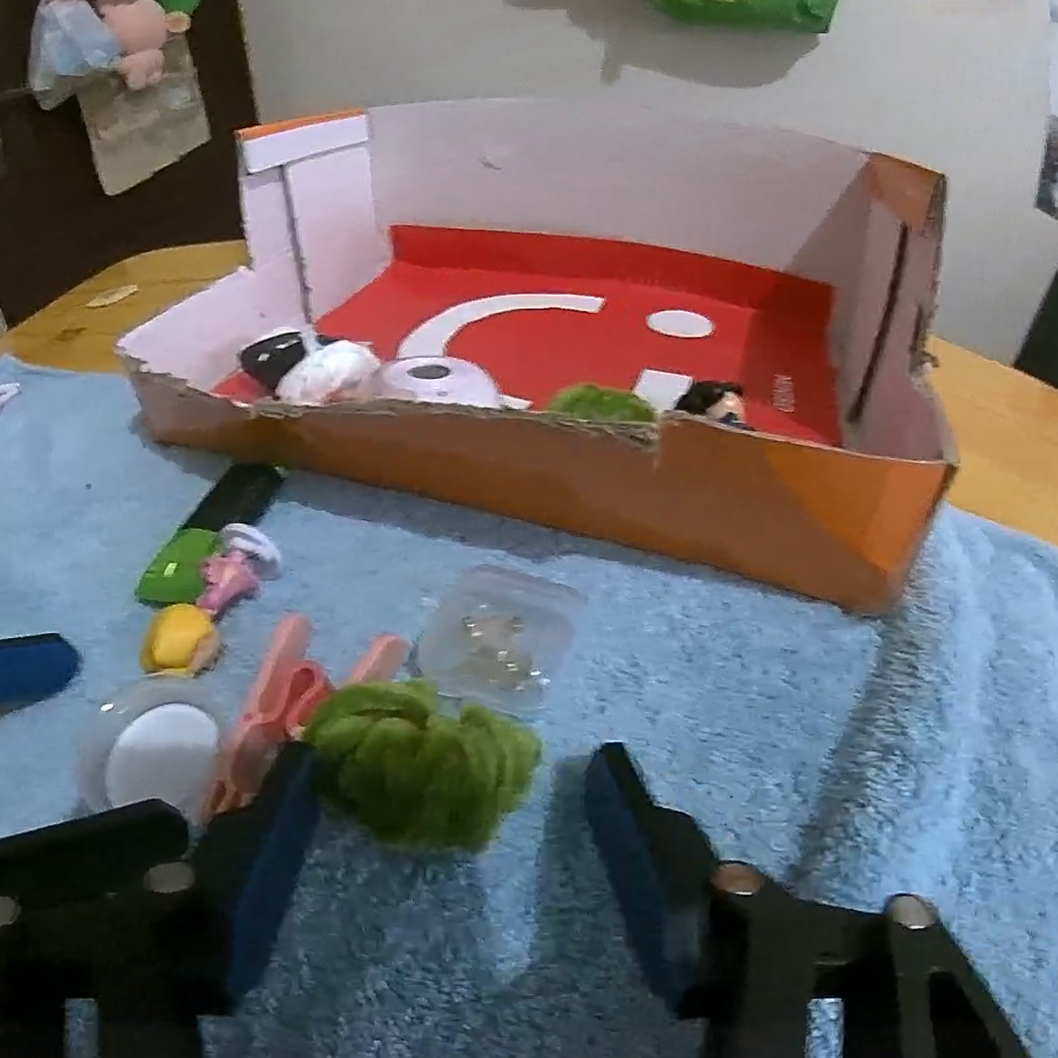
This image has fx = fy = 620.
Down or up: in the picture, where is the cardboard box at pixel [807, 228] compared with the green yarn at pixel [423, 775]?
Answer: up
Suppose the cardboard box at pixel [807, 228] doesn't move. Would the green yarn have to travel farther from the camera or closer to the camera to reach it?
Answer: farther
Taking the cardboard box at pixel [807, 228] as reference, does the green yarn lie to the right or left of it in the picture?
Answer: left
